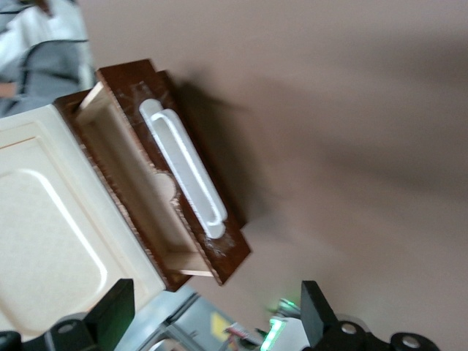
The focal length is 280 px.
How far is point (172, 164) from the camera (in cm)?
36.9
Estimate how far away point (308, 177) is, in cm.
45.6
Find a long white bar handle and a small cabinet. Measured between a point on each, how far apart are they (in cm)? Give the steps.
Long white bar handle: pixel (186, 172), depth: about 38.1 cm
Small cabinet: pixel (51, 234), depth: about 38.7 cm
Offset across the image: about 20.6 cm
Depth offset = 38.7 - 38.1 = 0.6 cm
Straight-line distance = sqrt(offset across the image^2 + depth offset^2) = sqrt(20.6^2 + 0.6^2) = 20.6 cm
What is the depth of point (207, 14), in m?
0.423
